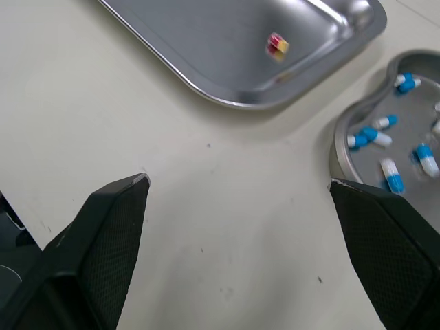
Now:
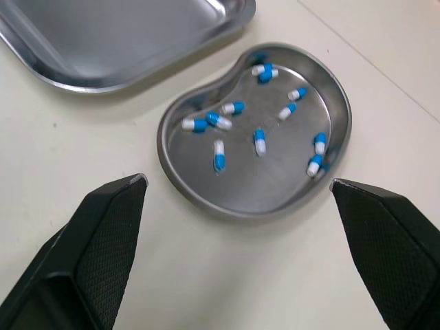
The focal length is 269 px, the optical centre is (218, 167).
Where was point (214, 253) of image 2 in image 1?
hidden
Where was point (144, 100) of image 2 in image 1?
[290, 116]
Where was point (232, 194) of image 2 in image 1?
hidden
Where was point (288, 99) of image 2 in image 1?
[435, 111]
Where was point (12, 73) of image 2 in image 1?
[158, 93]
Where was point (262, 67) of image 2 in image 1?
[403, 77]
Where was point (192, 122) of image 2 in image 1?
[353, 138]
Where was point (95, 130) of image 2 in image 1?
[250, 150]
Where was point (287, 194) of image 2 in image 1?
out of view
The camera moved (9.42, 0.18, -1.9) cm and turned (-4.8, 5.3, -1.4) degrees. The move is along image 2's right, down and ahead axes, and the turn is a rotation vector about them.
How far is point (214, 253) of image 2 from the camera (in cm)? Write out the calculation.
In image 1: hidden, so can't triangulate
Depth by eye: about 17.6 cm
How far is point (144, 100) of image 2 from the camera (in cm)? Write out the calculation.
In image 1: (290, 116)
Lens distortion: small
With the camera's turn undone = (290, 116) rotated by (4.8, -5.3, 1.4) degrees = (266, 95)
Parallax in x = 266 - 144 = 122 px
Pixels from centre = 266 - 218 = 48 px
Depth = (focal length * move right - pixels from centre * move ahead) / parallax = (269 * 9.42 - 48 * (-1.9)) / 122 = (2533.98 - (-91.2)) / 122 = 2625.18 / 122 = 21.5 cm
